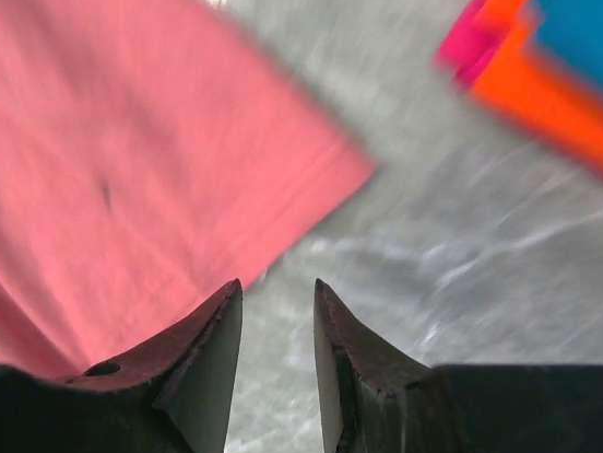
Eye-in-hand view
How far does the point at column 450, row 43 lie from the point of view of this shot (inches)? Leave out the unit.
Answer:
6.5
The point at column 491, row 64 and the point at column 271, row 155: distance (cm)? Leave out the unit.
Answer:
9.0
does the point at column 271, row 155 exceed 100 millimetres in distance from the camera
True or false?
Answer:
true
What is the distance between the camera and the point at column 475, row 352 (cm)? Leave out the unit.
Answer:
22.1
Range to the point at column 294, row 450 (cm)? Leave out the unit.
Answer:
24.7
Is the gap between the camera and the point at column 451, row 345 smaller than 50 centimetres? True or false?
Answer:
true
